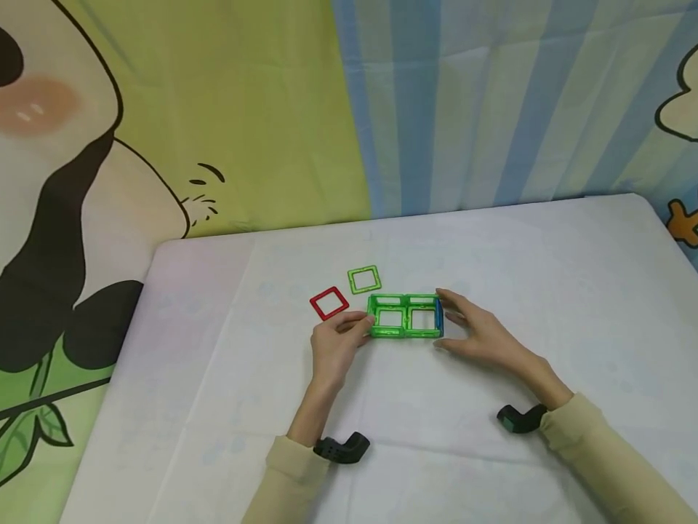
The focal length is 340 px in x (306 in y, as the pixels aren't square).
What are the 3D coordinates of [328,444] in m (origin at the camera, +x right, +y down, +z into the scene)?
(-0.025, 0.251, 0.426)

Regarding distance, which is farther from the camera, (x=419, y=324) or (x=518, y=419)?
(x=419, y=324)

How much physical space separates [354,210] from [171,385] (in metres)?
0.459

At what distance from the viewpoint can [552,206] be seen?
2.162 ft

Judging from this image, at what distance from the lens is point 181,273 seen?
0.698 metres

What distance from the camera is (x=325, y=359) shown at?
17.56 inches

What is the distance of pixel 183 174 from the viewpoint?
23.41 inches

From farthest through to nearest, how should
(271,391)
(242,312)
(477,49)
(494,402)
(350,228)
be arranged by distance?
(350,228), (242,312), (271,391), (494,402), (477,49)

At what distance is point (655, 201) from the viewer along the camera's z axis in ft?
2.113

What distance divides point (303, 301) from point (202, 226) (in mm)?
293

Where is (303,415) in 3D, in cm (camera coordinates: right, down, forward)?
(-5.3, 20.5, 41.6)

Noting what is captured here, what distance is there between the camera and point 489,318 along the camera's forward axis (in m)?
0.458

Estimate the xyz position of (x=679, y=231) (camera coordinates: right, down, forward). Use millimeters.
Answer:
(625, -64, 587)

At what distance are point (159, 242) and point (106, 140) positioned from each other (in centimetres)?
26.3

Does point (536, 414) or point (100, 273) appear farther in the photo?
point (100, 273)

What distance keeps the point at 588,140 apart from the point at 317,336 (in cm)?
57.4

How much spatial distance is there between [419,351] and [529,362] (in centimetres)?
16.9

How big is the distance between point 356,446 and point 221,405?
0.234 meters

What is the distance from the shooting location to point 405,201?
0.652m

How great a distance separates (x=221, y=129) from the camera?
1.696 feet

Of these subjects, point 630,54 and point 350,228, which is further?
point 350,228

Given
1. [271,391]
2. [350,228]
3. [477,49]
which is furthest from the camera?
[350,228]

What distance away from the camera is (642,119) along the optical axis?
20.23 inches
